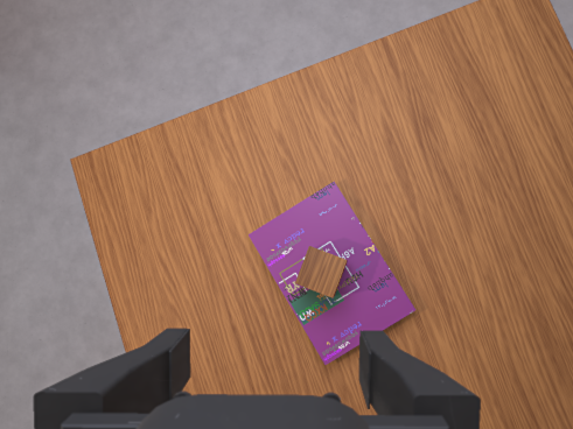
[request] Now find how far the block near (x=321, y=272) is from the book near (x=358, y=286).
A. 2.4 inches
B. 1.5 inches
[reply] A
[request] Now find how far the surface at (x=468, y=194) is from the surface at (x=135, y=149).
A. 16.4 inches
B. 36.2 inches
C. 7.5 inches
[reply] A
[request] Now find how far the surface at (x=299, y=216) is from the surface at (x=6, y=215).
A. 23.6 inches
B. 56.7 inches
C. 15.3 inches
D. 36.6 inches
[reply] B
